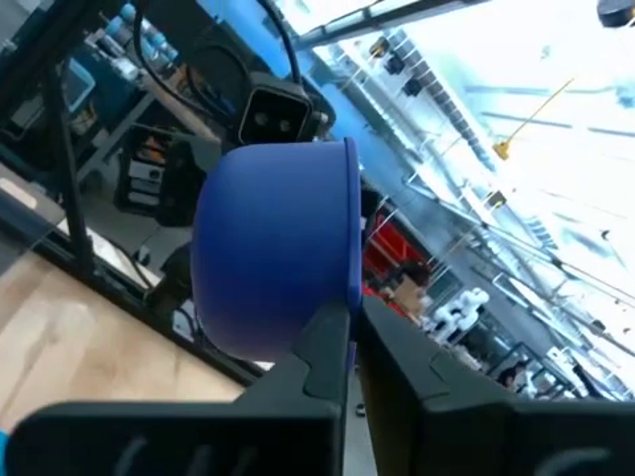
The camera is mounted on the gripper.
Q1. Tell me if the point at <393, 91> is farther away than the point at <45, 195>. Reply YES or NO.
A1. YES

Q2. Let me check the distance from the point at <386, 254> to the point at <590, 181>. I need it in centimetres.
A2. 213 centimeters

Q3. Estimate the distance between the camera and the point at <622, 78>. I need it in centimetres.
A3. 298 centimeters

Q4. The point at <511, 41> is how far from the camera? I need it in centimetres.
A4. 352 centimeters

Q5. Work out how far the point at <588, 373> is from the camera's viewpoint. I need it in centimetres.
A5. 478 centimeters

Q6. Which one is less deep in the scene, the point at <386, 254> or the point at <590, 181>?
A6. the point at <590, 181>

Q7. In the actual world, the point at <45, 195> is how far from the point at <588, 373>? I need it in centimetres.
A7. 559 centimeters

